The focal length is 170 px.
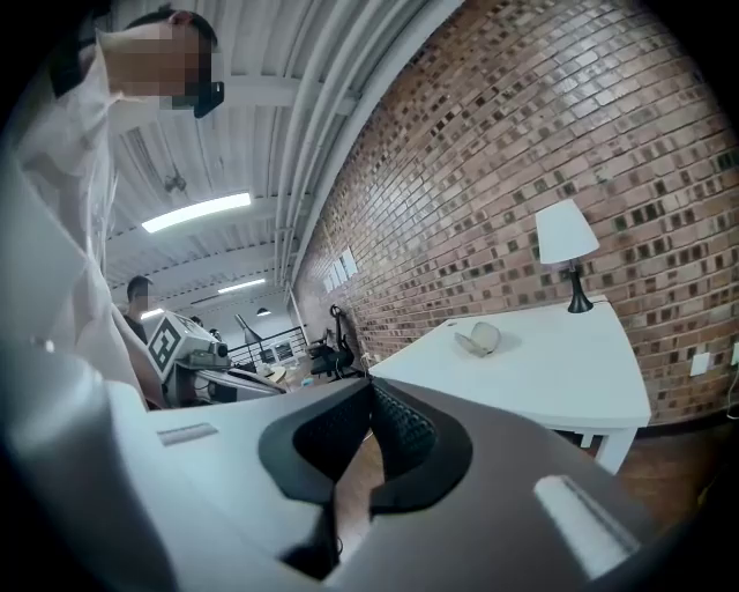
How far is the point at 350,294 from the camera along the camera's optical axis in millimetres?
2072

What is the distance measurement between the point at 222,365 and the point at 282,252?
393.6cm

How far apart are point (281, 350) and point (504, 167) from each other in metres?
4.810

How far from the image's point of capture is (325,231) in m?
2.235

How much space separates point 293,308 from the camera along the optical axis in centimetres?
448.5

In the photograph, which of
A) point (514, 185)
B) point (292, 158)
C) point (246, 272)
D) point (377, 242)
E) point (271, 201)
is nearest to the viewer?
point (514, 185)

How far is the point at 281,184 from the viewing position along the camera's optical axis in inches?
64.23

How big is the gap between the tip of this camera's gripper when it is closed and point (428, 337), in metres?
0.793

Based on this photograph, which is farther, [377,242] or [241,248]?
[241,248]

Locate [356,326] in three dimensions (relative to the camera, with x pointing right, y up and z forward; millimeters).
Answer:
(-201, -413, 2187)

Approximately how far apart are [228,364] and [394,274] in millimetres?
1197

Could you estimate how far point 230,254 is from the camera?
3.260 m

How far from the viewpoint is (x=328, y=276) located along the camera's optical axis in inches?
99.96

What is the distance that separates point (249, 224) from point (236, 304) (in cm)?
238.9

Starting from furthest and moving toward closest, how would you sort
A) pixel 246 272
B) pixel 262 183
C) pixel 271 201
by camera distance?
pixel 246 272 → pixel 271 201 → pixel 262 183

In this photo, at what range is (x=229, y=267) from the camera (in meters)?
3.289

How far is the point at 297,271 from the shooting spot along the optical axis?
13.881ft

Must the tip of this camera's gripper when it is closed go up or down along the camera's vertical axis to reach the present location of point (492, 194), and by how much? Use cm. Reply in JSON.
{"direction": "up", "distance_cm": 48.1}

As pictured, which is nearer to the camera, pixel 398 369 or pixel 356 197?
pixel 398 369

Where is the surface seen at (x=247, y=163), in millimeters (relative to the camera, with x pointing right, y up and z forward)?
(-1447, 1516, 1506)

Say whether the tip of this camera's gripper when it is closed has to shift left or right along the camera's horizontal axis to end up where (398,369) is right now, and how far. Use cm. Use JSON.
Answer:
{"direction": "right", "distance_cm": 10.4}

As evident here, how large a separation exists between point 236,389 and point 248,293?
16.349ft

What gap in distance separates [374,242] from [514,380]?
4.268 ft

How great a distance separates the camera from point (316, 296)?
3.430 metres

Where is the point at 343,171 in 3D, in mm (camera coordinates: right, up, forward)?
(-277, 1184, 1491)

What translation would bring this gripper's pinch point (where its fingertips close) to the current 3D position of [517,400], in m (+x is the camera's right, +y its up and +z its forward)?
(0.287, -0.152, 0.142)

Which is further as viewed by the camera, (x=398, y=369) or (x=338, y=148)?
(x=338, y=148)
